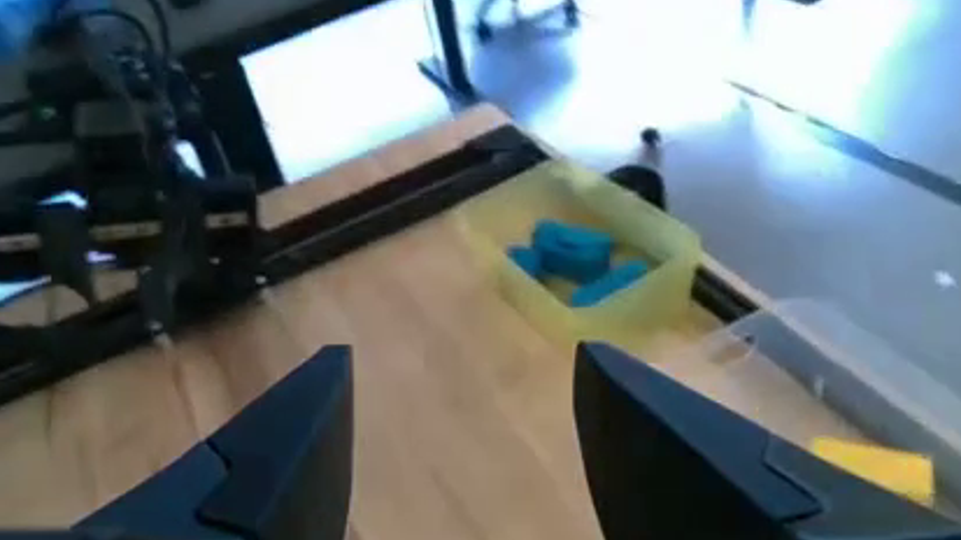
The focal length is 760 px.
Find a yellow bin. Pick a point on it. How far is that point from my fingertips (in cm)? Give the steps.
Where the fingertips would meet: at (471, 373), depth ≈ 10.9 cm
Yellow bin: at (564, 194), depth ≈ 74.9 cm
Forward = object depth - fingertip depth = 74.9 - 10.9 = 64.0 cm
Right of the fingertips ≈ 15.3 cm
Down from the fingertips ≈ -6.8 cm
Straight-line distance = √(forward² + right² + down²) = √(64.0² + 15.3² + (-6.8)²) = 66.2 cm
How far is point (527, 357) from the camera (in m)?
0.616
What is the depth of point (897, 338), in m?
1.562
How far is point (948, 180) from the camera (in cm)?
190.6
